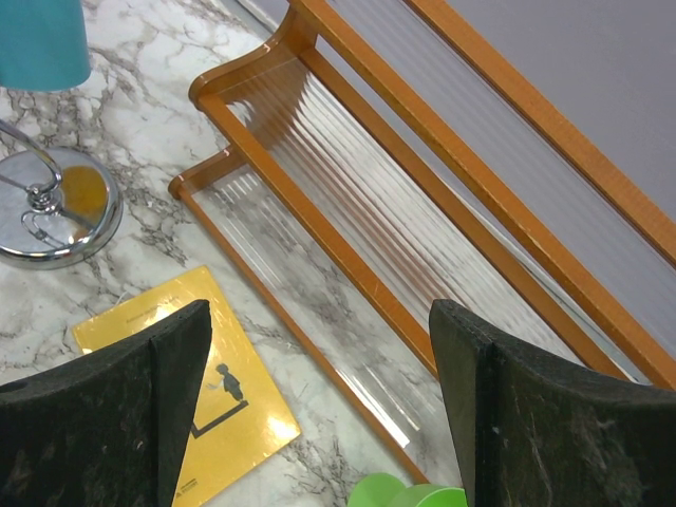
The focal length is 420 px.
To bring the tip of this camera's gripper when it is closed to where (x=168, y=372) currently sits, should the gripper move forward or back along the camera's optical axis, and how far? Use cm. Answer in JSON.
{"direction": "back", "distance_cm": 4.1}

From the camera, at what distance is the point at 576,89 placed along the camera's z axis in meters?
0.435

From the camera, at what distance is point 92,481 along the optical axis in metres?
0.075

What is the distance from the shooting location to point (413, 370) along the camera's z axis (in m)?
0.501

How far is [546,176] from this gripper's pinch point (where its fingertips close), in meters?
0.224

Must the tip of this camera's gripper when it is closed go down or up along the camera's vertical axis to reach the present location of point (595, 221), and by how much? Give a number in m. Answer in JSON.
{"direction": "up", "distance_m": 0.042}

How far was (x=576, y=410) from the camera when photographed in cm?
6.1

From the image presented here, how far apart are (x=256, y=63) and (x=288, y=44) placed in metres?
0.040

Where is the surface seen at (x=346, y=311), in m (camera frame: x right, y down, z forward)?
(0.009, 0.068, 0.510)

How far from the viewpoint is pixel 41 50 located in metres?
0.288

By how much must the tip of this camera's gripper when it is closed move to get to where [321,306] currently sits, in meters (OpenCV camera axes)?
(-0.015, 0.044, 0.355)

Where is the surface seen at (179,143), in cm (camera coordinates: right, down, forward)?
(-21.0, -14.7, 54.1)

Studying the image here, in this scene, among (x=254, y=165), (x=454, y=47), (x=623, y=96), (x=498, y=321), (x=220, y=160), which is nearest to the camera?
(x=454, y=47)

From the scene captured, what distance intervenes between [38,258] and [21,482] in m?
0.461

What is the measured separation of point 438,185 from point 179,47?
44.7cm

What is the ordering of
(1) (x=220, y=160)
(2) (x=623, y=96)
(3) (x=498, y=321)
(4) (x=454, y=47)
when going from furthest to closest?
(3) (x=498, y=321) > (1) (x=220, y=160) > (2) (x=623, y=96) > (4) (x=454, y=47)

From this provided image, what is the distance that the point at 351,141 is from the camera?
572 mm

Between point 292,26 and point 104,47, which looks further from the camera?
point 104,47

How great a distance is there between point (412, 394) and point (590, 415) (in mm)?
458

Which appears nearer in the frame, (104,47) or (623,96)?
(623,96)

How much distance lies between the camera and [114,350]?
0.319 feet

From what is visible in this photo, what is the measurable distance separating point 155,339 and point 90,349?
38.1 cm

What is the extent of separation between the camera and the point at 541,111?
0.945 feet

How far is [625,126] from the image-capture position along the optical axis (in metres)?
0.426

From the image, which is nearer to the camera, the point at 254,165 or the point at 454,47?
the point at 454,47

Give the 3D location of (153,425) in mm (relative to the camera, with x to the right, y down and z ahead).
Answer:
(-45, 41, 100)

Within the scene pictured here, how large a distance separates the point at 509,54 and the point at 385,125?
0.177 meters
